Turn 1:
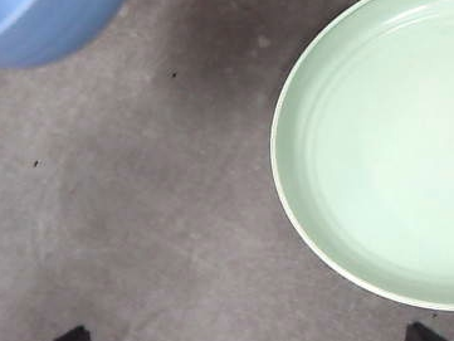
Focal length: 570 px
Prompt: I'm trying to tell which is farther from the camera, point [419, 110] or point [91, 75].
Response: point [91, 75]

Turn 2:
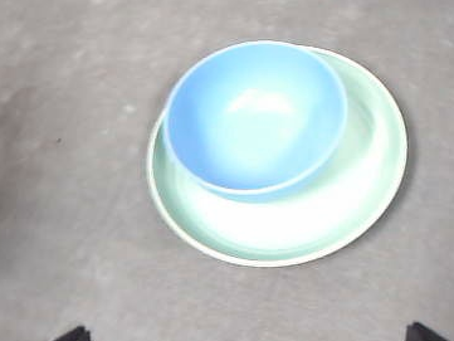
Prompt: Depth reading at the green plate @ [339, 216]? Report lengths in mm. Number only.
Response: 421

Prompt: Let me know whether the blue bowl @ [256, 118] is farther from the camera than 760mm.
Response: No

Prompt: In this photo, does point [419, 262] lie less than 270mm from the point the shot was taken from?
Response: No

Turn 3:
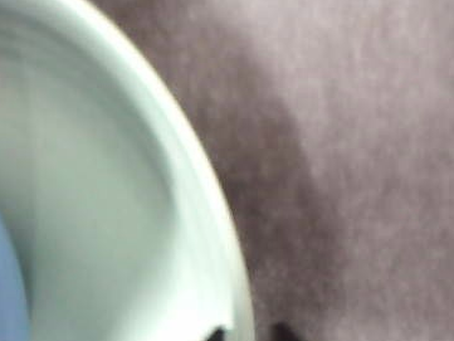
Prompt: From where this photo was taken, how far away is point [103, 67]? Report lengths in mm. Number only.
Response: 146

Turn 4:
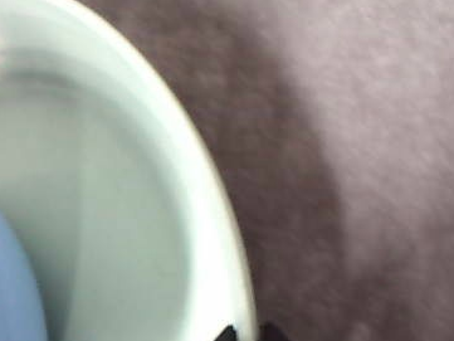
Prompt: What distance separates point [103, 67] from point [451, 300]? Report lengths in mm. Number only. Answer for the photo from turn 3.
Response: 101

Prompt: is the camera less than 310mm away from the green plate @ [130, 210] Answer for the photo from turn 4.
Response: Yes

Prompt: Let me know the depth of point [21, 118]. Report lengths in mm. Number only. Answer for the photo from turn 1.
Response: 449

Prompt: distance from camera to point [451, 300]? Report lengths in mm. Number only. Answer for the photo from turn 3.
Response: 126

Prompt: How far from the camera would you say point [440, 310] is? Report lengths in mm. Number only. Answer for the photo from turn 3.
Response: 126

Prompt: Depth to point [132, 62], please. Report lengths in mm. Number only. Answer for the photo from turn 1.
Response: 433

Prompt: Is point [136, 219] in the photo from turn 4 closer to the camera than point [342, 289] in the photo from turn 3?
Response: No

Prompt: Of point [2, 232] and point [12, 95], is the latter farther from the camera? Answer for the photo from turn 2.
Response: Yes

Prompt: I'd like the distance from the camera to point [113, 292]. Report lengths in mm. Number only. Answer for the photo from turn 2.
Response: 429

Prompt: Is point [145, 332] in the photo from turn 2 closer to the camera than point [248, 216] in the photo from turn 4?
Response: No

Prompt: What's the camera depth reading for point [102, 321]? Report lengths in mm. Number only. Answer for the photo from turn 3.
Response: 153

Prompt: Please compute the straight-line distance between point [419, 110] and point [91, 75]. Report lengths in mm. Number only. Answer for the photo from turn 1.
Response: 244

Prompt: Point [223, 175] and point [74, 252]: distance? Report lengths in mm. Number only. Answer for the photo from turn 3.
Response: 48

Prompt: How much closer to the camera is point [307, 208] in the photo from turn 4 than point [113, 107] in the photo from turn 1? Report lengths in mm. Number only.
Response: 282

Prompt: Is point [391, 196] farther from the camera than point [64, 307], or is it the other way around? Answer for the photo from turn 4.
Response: point [64, 307]

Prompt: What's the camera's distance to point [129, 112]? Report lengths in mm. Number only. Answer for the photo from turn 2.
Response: 517

